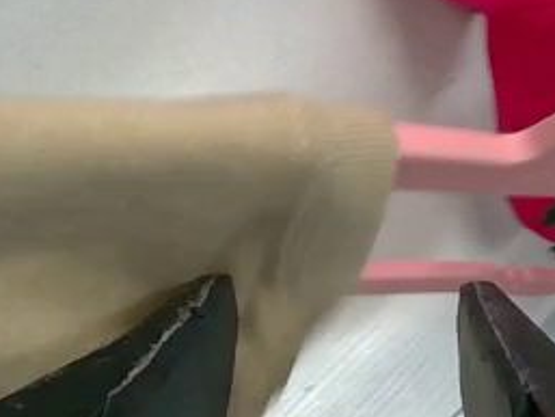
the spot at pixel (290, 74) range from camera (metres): 0.502
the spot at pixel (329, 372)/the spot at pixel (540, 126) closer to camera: spot at pixel (540, 126)
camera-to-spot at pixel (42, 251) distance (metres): 0.142
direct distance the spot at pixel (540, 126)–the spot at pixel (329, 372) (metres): 0.324
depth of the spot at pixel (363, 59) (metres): 0.518
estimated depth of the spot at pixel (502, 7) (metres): 0.430
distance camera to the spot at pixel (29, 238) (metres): 0.139
